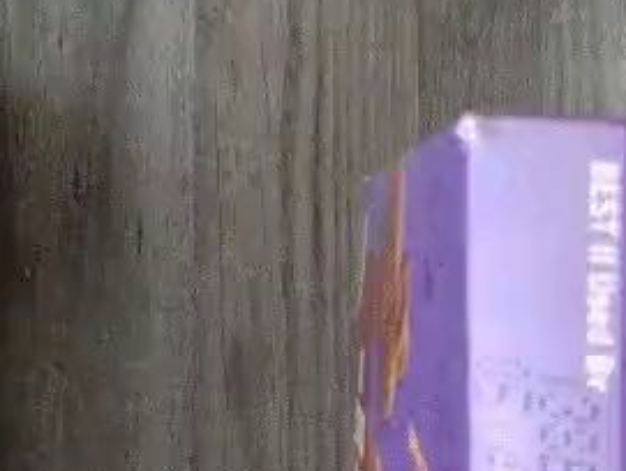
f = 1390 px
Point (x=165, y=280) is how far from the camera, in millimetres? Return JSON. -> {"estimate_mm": 625}
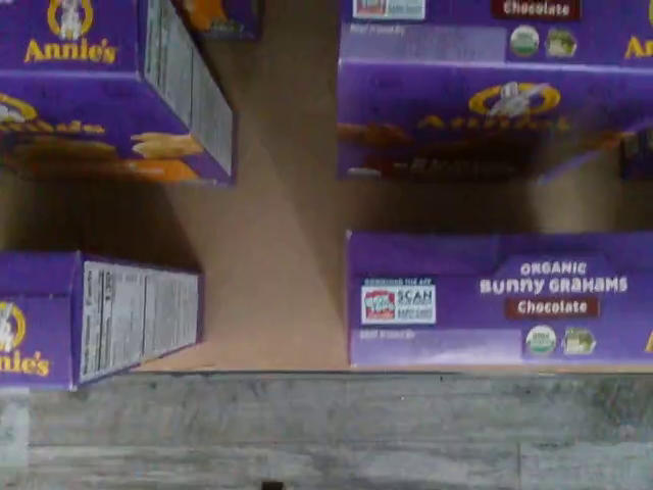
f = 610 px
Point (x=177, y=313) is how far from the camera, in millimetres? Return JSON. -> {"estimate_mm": 336}
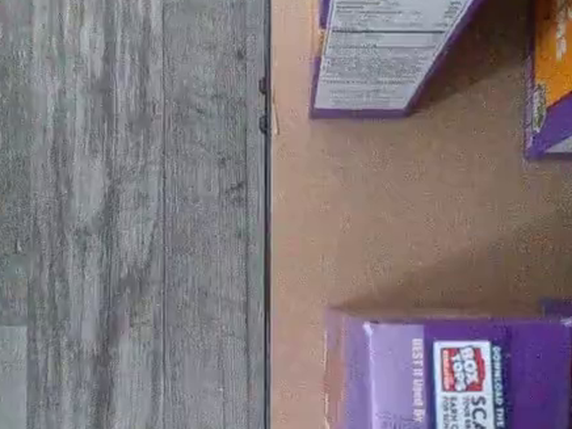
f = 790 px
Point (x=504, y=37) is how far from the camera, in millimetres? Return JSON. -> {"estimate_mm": 388}
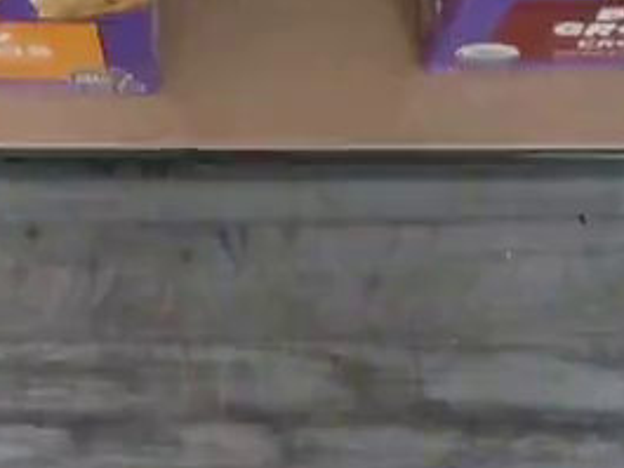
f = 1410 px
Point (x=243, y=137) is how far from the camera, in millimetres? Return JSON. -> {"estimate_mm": 508}
